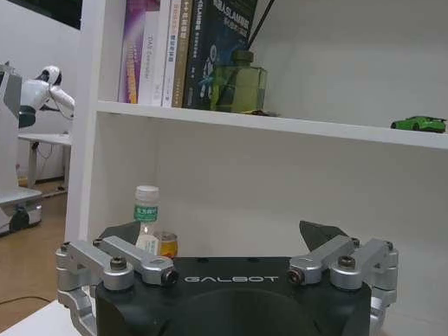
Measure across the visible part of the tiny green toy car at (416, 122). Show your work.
Physical size: about 7.7 cm
Opposite edges: (393, 121), (446, 125)
Apparent size = sqrt((446 - 393)^2 + (125 - 121)^2) = 53 px
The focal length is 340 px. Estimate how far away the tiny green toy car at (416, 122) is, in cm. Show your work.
Depth = focal length * physical size / apparent size = 340 * 7.7 / 53 = 49.4 cm
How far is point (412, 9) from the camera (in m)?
0.62
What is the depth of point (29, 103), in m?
2.90
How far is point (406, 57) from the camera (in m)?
0.63
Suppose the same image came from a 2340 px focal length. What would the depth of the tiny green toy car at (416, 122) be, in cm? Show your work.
Depth = focal length * physical size / apparent size = 2340 * 7.7 / 53 = 340.0 cm
